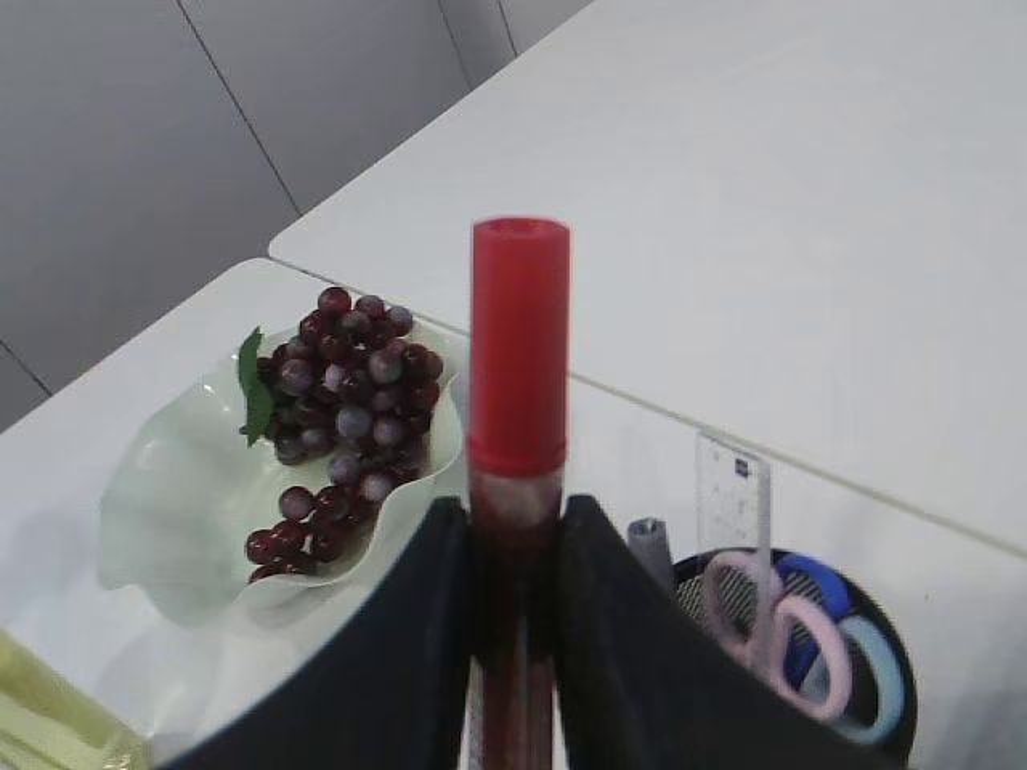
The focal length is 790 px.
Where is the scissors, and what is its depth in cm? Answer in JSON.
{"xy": [790, 610], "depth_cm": 22.2}
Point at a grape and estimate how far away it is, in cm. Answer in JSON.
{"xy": [259, 544], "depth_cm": 42.0}
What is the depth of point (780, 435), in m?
0.412
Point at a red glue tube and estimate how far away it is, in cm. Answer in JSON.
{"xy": [522, 255], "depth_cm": 9.4}
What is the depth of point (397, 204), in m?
0.764
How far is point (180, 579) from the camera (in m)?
0.422
